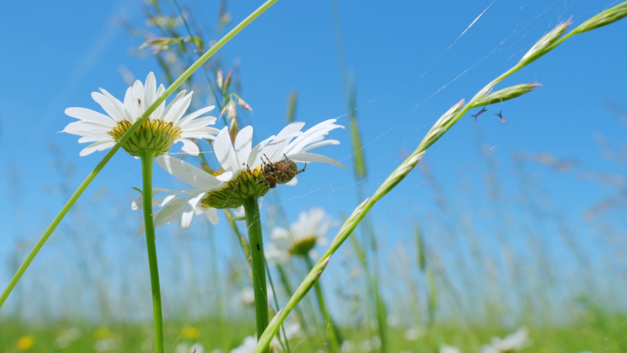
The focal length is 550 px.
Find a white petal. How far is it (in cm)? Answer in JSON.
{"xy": [188, 172], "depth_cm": 12.1}
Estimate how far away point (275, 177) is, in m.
0.123
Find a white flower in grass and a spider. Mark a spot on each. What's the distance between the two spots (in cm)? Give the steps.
White flower in grass: pixel (239, 171), depth ≈ 12.7 cm
Spider: pixel (279, 171), depth ≈ 12.3 cm
Gap across the image ≈ 1.0 cm
Depth gap = 12.7 − 12.3 = 0.4 cm
Straight-line distance = √(gap across the image² + depth gap²) = √(1.0² + 0.4²) = 1.1 cm
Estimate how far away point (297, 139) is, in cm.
12.4
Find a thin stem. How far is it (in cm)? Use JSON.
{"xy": [257, 263], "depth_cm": 11.2}
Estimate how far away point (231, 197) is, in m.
0.126
